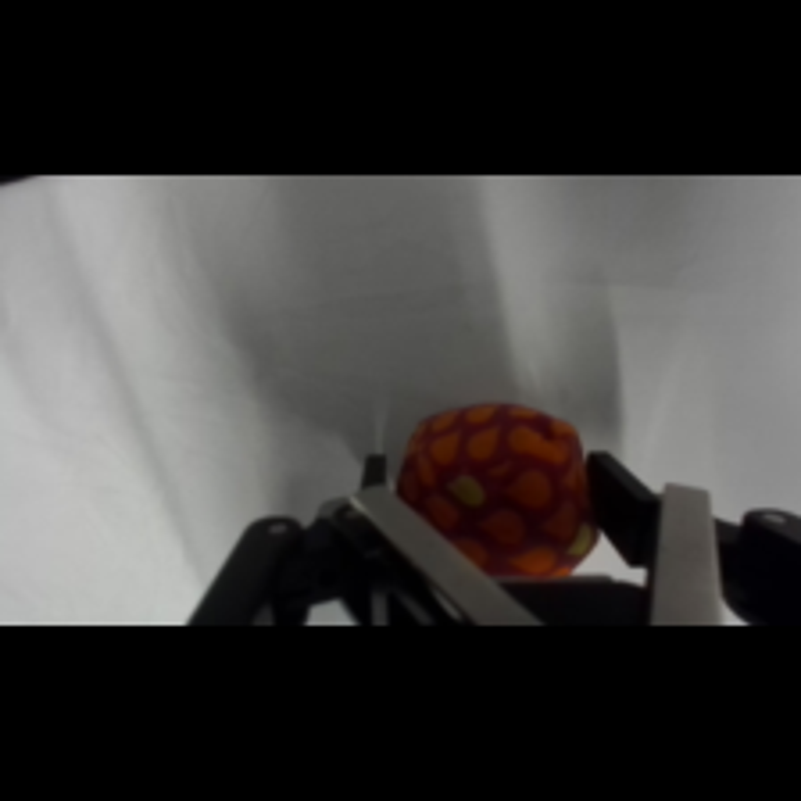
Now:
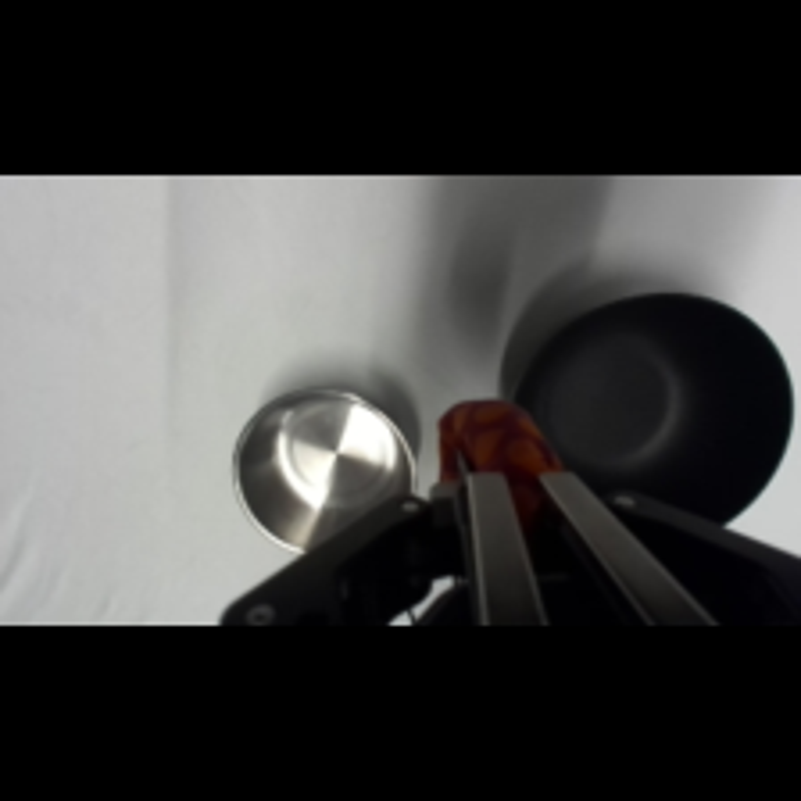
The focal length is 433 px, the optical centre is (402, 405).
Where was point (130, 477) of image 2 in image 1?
out of view
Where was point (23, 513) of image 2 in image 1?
out of view
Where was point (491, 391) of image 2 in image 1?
out of view
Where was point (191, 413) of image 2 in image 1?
out of view
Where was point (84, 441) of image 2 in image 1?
out of view
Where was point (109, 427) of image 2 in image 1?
out of view
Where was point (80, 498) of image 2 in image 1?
out of view
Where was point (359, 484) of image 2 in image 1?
out of view
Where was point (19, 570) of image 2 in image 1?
out of view
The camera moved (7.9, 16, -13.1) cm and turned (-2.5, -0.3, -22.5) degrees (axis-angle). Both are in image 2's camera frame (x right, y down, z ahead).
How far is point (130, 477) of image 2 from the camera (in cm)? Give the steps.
In image 1: out of view, so can't triangulate
Depth by eye ≈ 36.8 cm
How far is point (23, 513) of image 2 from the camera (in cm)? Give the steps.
In image 1: out of view, so can't triangulate
Depth by eye ≈ 38.1 cm
